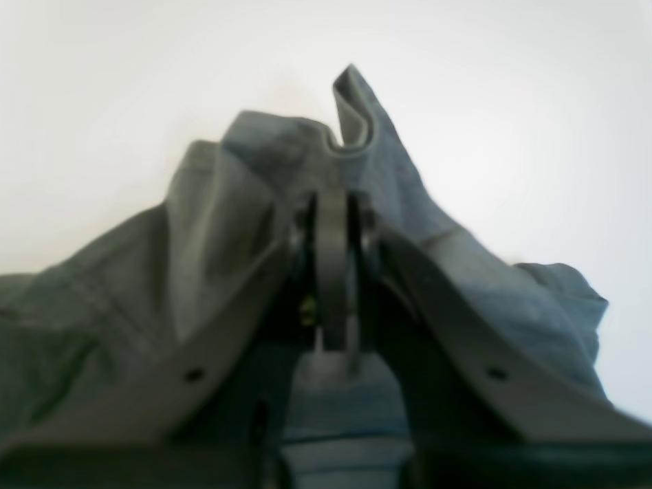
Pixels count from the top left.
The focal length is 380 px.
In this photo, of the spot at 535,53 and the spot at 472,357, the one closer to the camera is the spot at 472,357.
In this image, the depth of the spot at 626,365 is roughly 10 inches.
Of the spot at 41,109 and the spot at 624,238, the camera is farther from the spot at 624,238.
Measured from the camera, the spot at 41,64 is 6 inches away.
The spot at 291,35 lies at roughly 7 inches from the camera.
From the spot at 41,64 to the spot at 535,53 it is 11 inches.
